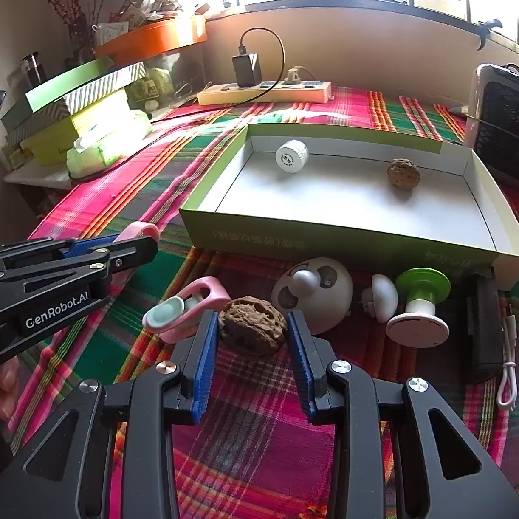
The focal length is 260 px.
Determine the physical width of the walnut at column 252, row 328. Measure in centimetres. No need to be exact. roughly 3 centimetres
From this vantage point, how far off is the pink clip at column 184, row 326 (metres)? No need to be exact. roughly 0.13 metres
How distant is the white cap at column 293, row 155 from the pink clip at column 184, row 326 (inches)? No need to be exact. roughly 7 inches
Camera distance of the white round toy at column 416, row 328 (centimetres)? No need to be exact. roughly 10 centimetres
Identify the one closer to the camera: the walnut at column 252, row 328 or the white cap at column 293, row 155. the walnut
